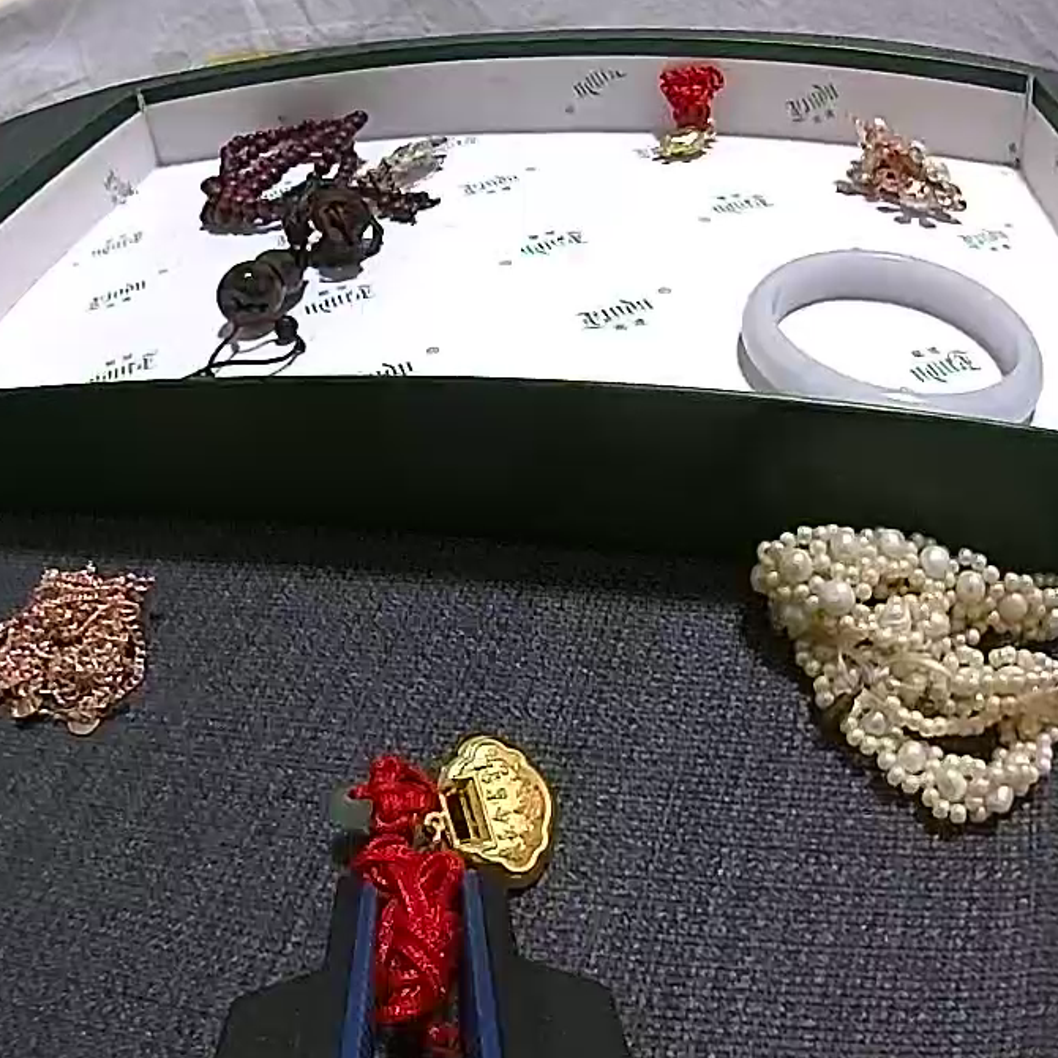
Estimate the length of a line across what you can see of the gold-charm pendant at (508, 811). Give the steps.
Physical span ≈ 1.7 cm
Endpoints: (438, 774), (549, 833)
Span in pixels = √((549 − 438)² + (833 − 774)²) = 126 px
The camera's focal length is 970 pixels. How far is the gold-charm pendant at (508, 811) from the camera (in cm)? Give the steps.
Distance from the camera = focal length × physical span ÷ span in pixels = 970 × 1.7 ÷ 126 = 13.1 cm
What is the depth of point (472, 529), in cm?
16.9
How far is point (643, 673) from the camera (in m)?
0.149
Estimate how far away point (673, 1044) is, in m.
0.112
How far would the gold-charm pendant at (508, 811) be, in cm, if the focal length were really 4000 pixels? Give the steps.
Distance from the camera = focal length × physical span ÷ span in pixels = 4000 × 1.7 ÷ 126 = 54.0 cm
